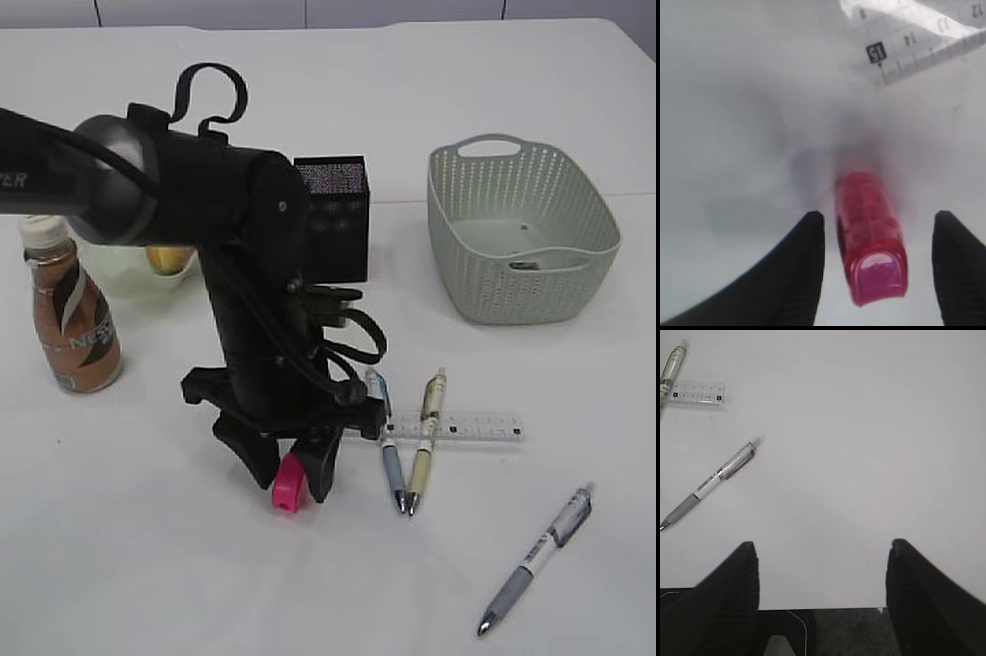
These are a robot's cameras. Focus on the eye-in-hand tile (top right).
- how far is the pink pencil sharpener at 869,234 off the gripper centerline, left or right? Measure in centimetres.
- 0.3 cm left.
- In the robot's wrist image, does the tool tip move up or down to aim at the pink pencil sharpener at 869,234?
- Up.
